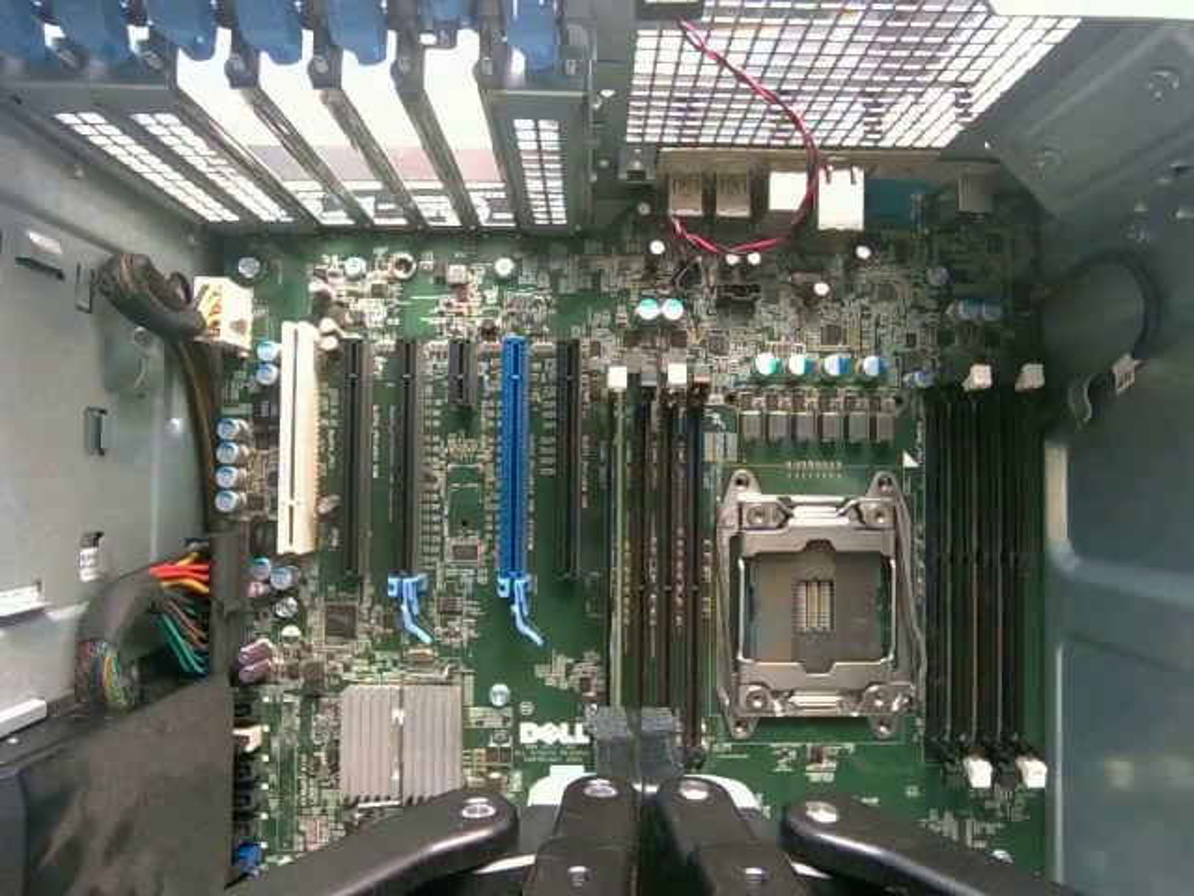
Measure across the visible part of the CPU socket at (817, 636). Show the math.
Actual size ≈ 8.4 cm
Opposite edges: (817, 495), (817, 715)
Size in the image = 715 − 495 = 220 px
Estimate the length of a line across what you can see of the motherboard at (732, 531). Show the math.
Actual size ≈ 30.6 cm
Opposite edges: (250, 537), (1039, 528)
Size in the image = √((1039 − 250)² + (537 − 528)²) = 789 px
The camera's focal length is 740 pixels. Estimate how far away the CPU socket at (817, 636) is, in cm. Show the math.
Distance from the camera = focal length × actual size ÷ size in the image = 740 × 8.4 ÷ 220 = 28.3 cm
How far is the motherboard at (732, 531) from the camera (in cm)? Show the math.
Distance from the camera = focal length × actual size ÷ size in the image = 740 × 30.6 ÷ 789 = 28.7 cm
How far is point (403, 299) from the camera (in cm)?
28.7
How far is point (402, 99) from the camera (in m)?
0.18
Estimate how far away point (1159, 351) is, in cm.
23.2
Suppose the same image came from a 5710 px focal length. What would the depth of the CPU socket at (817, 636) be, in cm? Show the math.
Distance from the camera = focal length × actual size ÷ size in the image = 5710 × 8.4 ÷ 220 = 218.0 cm
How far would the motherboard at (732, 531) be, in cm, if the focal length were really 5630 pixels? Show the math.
Distance from the camera = focal length × actual size ÷ size in the image = 5630 × 30.6 ÷ 789 = 218.3 cm
